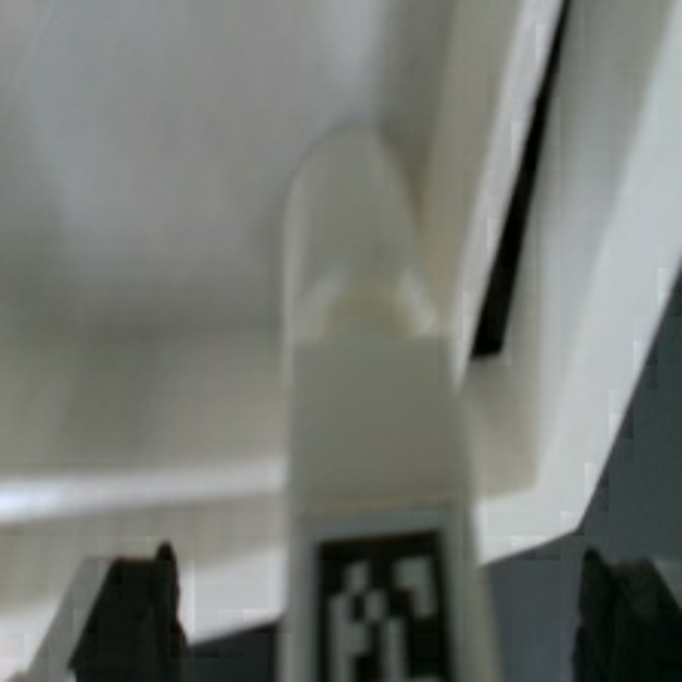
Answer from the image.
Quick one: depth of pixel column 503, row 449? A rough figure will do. approximately 14 centimetres
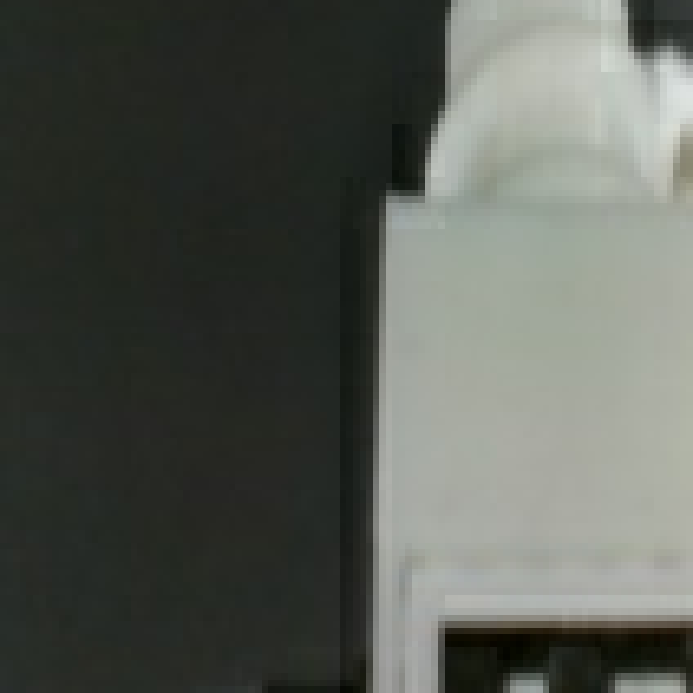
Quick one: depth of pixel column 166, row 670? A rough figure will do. approximately 23 centimetres
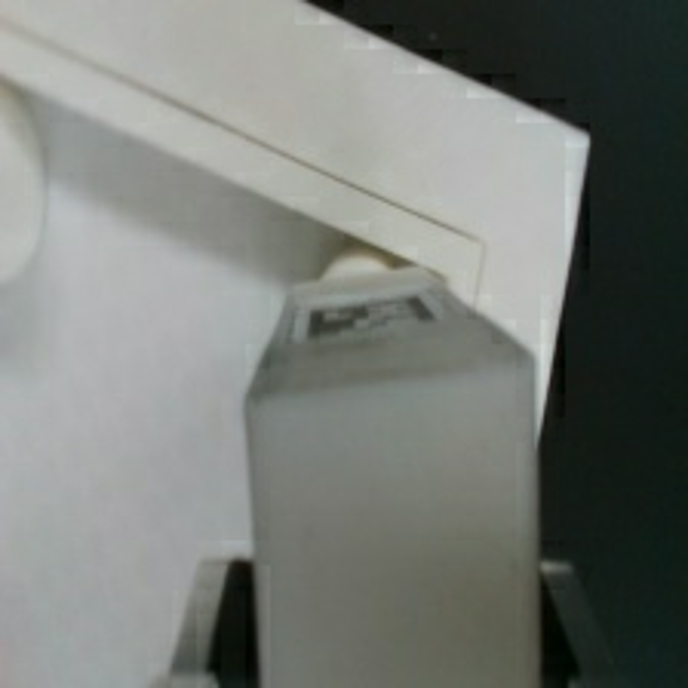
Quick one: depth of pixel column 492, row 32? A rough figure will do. approximately 14 centimetres
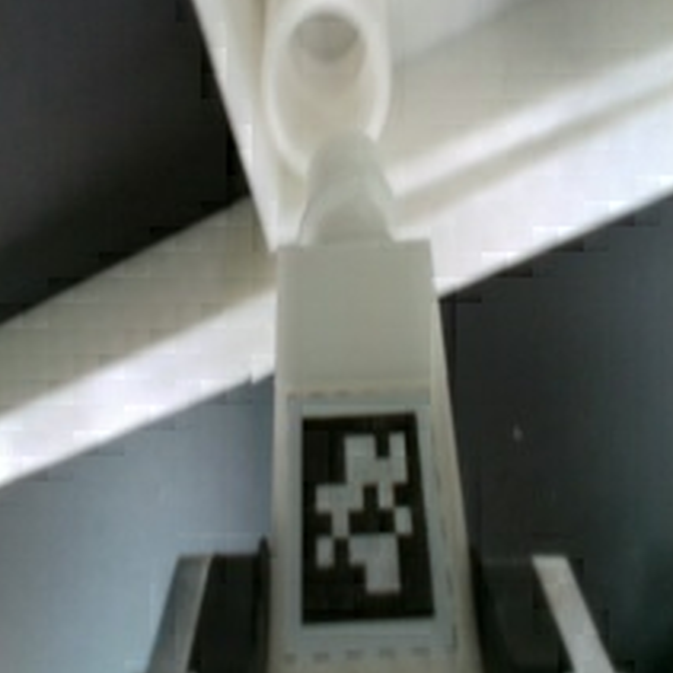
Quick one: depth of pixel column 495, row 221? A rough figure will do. approximately 15 centimetres
